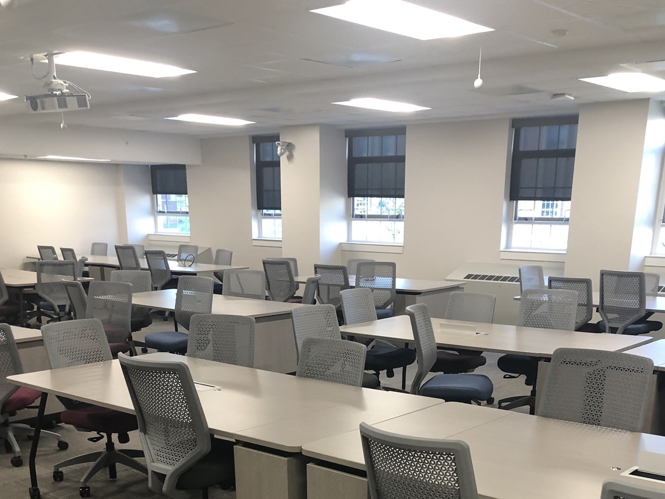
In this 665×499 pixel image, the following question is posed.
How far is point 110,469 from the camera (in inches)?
152

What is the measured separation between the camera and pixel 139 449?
4.11 metres

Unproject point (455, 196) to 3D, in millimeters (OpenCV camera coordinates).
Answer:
(1860, -804, 8888)

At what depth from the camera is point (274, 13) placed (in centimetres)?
375

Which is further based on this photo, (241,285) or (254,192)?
(254,192)

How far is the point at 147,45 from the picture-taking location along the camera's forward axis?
15.0 ft

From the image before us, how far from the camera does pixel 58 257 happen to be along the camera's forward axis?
11068 millimetres

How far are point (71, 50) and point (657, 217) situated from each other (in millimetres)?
7054

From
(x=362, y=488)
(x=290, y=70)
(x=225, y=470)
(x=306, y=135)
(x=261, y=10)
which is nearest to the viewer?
(x=362, y=488)

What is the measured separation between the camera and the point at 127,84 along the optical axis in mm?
6290

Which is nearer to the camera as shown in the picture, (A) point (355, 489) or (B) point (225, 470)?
(A) point (355, 489)

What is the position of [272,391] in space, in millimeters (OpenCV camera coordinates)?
(-317, 755, 3151)

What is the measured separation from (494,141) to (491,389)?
17.4 ft

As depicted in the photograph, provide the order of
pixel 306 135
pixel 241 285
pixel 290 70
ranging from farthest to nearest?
1. pixel 306 135
2. pixel 241 285
3. pixel 290 70

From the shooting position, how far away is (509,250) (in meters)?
8.46

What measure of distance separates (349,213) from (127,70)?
216 inches

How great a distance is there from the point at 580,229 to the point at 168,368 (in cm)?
629

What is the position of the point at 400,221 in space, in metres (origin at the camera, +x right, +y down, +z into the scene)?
(1.15, -0.47, 9.95)

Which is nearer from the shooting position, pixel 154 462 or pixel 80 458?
pixel 154 462

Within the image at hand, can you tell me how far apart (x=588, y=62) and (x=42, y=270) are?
257 inches

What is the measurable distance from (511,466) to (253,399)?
1.37 m

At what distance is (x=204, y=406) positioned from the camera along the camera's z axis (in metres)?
2.89

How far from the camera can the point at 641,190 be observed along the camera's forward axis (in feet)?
23.2
